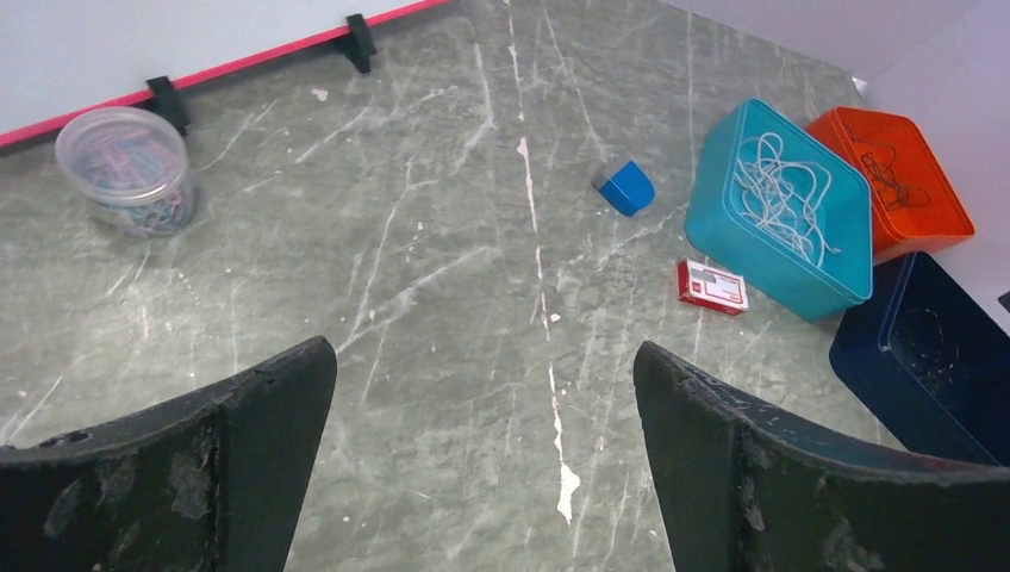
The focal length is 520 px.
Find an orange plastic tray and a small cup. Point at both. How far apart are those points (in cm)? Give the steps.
Orange plastic tray: at (874, 137), depth ≈ 71.3 cm
Small cup: at (120, 148), depth ≈ 28.1 cm
Gap in the image plane ≈ 74.4 cm
Depth gap = 71.3 - 28.1 = 43.2 cm
Distance = √(gap in the image plane² + depth gap²) = √(74.4² + 43.2²) = 86.0 cm
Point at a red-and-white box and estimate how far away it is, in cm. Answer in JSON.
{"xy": [714, 288], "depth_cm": 47.7}
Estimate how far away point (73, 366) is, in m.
0.281
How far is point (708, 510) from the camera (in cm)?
9.5
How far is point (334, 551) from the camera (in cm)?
29.6
